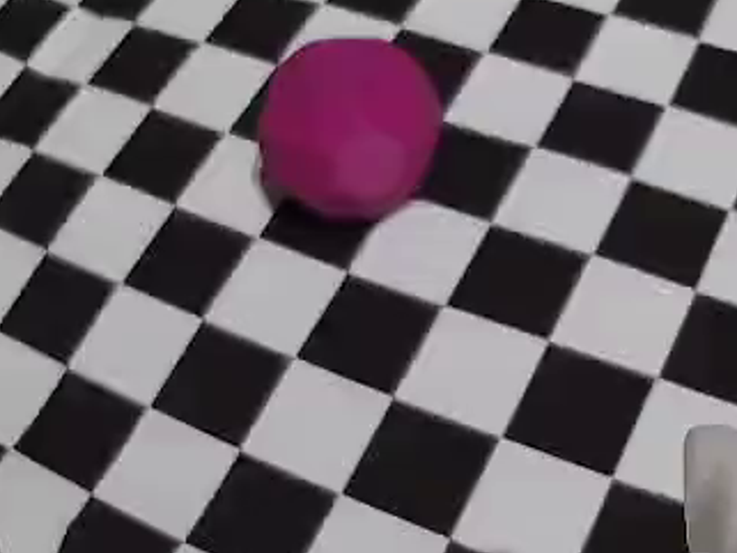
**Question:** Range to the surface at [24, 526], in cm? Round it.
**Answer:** Looks like 21 cm.

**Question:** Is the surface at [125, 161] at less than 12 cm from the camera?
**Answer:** No.

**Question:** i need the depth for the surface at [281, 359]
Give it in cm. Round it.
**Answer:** The depth is 23 cm.

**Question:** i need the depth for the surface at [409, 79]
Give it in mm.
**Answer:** 224 mm.

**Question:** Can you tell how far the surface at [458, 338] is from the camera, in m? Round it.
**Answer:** Roughly 0.22 m.

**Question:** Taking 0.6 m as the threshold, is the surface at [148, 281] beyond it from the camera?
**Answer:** No.

